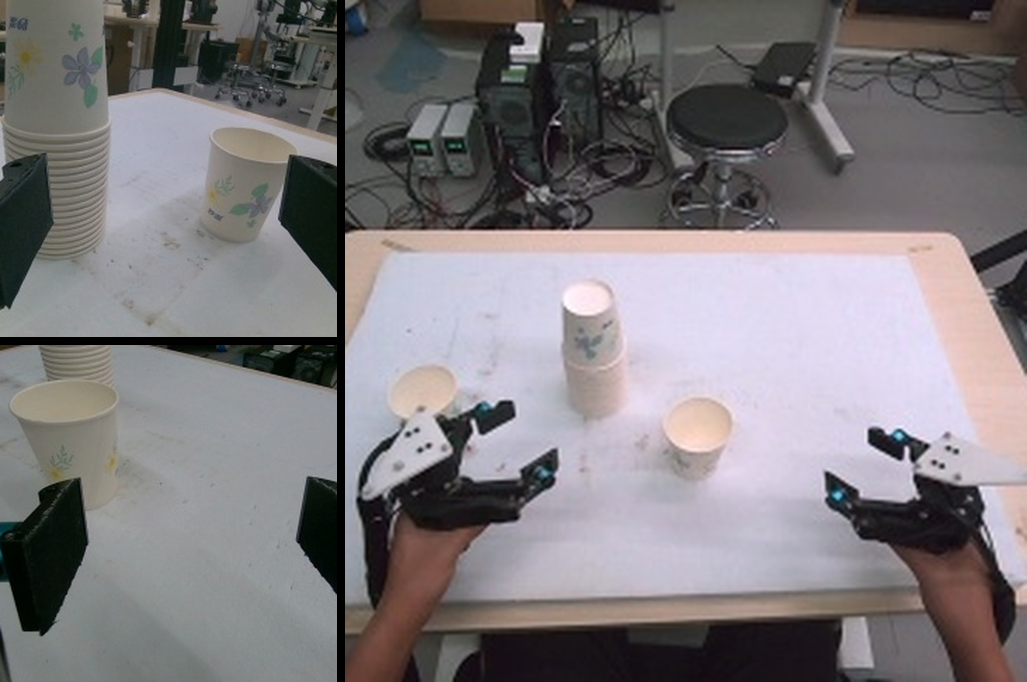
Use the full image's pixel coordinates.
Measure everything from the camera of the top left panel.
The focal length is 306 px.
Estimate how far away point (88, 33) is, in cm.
16.8
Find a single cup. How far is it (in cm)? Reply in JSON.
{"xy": [245, 184], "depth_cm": 22.4}
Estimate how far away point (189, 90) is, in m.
3.001
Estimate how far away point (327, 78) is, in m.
2.334
